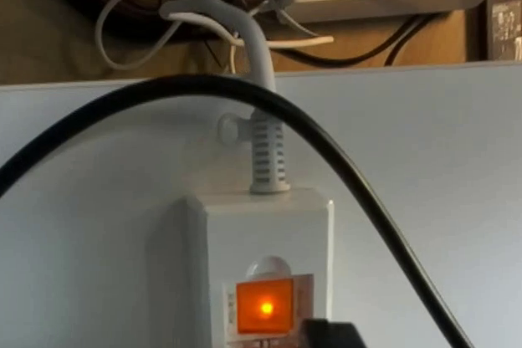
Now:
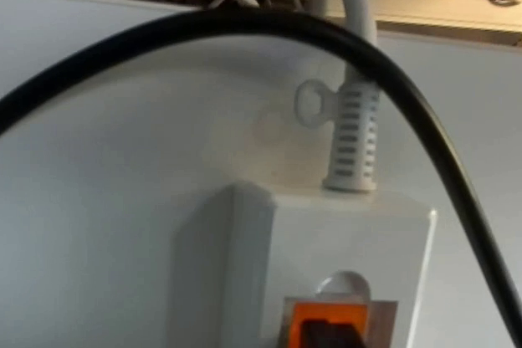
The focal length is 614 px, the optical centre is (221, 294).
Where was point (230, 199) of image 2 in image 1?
[183, 208]
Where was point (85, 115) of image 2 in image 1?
[62, 167]
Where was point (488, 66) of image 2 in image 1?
[370, 78]
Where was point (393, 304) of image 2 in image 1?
[310, 276]
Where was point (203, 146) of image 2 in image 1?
[155, 176]
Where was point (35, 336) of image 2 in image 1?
[50, 340]
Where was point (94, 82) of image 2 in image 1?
[65, 141]
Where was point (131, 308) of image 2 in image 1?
[120, 307]
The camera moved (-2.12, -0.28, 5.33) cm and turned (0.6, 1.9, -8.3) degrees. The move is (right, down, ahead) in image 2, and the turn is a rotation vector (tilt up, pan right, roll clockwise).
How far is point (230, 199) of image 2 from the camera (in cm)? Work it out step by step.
In image 1: (183, 208)
Lens distortion: small
Corrected for the turn = (183, 208) rotated by (-0.6, -1.9, 8.3) degrees = (175, 208)
Disparity in x = 175 − 230 = -55 px
Pixels from centre = 175 − 221 = -46 px
Depth = (focal length × move right − pixels from centre × move ahead) ÷ disparity = (614 × (-2.12) − (-46) × 5.33) ÷ (-55) = (-1301.68 − (-245.18)) ÷ (-55) = -1056.5 ÷ (-55) = 19.2 cm
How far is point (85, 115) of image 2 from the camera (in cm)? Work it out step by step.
In image 1: (62, 167)
Lens distortion: small
Corrected for the turn = (62, 167) rotated by (-0.6, -1.9, 8.3) degrees = (60, 149)
Disparity in y = 149 − 115 = 34 px
Pixels from centre = 149 − 294 = -145 px
Depth = (focal length × move down − pixels from centre × move ahead) ÷ disparity = (614 × (-0.28) − (-145) × 5.33) ÷ 34 = (-171.92 − (-772.85)) ÷ 34 = 600.93 ÷ 34 = 17.7 cm
